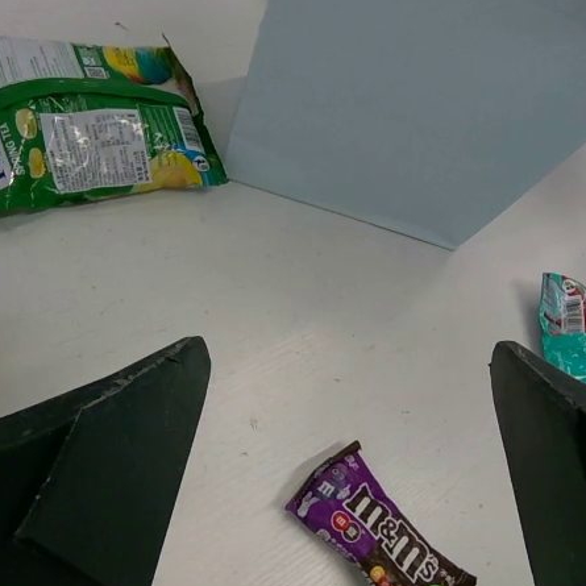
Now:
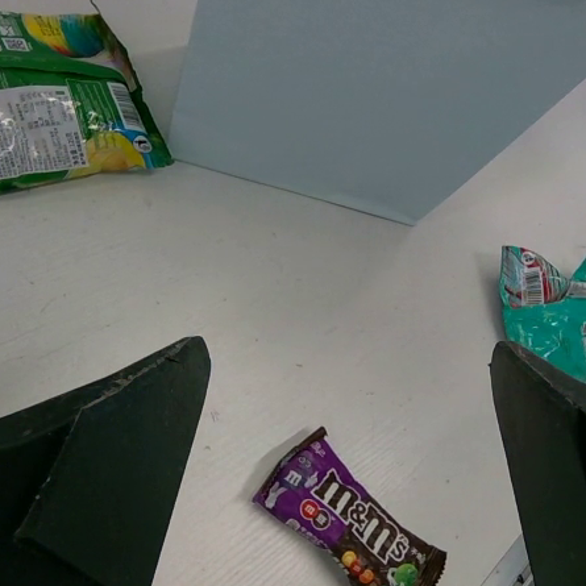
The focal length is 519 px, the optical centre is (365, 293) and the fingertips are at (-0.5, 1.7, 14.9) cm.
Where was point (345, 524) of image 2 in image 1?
[375, 539]
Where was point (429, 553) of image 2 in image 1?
[459, 577]
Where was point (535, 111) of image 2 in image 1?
[576, 136]
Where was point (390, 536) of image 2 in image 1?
[419, 555]
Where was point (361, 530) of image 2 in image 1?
[391, 546]
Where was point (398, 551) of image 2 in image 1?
[427, 571]
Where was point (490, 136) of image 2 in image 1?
[531, 161]
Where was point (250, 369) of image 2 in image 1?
[290, 380]
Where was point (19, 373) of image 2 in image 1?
[77, 370]
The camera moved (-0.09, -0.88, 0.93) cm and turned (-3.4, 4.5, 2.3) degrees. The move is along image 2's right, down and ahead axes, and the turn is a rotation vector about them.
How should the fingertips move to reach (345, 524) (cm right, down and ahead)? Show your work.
In image 1: (375, 539)
Lens distortion: small
With the camera's turn undone = (375, 539) rotated by (3.4, -4.5, -2.3) degrees = (343, 503)
Parallax in y = 503 - 524 = -21 px
Pixels from centre = 503 - 293 = 210 px
Depth = (focal length * move down - pixels from centre * move ahead) / parallax = (519 * (-0.88) - 210 * 0.93) / (-21) = (-456.72 - 195.3) / (-21) = -652.02 / (-21) = 31.0 cm
Right of the camera = (x - centre x) * depth / focal length = (345 - 365) * 31.0 / 519 = -1.2 cm
Down from the camera = (y - centre y) * depth / focal length = (524 - 293) * 31.0 / 519 = 13.8 cm
From the fingertips = (right, down, depth) - fingertips = (-1.2, 13.8, 31.0) - (-0.5, 1.7, 14.9) = (-0.7, 12.1, 16.1) cm
Between the fingers? no
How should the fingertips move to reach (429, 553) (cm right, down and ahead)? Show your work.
In image 1: (459, 577)
Lens distortion: small
With the camera's turn undone = (459, 577) rotated by (3.4, -4.5, -2.3) degrees = (425, 532)
Parallax in y = 532 - 553 = -21 px
Pixels from centre = 532 - 293 = 239 px
Depth = (focal length * move down - pixels from centre * move ahead) / parallax = (519 * (-0.88) - 239 * 0.93) / (-21) = (-456.72 - 222.27) / (-21) = -678.99 / (-21) = 32.3 cm
Right of the camera: about 4.1 cm
Down from the camera: about 16.4 cm
From the fingertips = (right, down, depth) - fingertips = (4.1, 16.4, 32.3) - (-0.5, 1.7, 14.9) = (4.6, 14.7, 17.4) cm
Between the fingers? no
